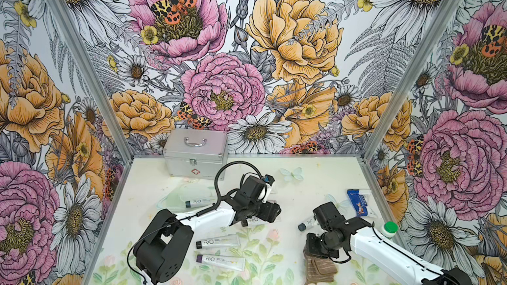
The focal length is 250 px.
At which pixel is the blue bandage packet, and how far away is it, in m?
(360, 203), 1.021 m
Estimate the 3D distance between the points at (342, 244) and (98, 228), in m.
0.919
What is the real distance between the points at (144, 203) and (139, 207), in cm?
2.9
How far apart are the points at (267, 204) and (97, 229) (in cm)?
70.0
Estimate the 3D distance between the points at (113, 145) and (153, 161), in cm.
19.1
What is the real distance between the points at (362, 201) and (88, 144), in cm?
110.0
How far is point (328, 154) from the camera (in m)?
1.288
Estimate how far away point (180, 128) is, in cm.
114.7
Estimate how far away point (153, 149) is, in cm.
125.2
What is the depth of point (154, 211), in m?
1.043
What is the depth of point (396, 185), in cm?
105.8
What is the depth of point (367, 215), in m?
0.993
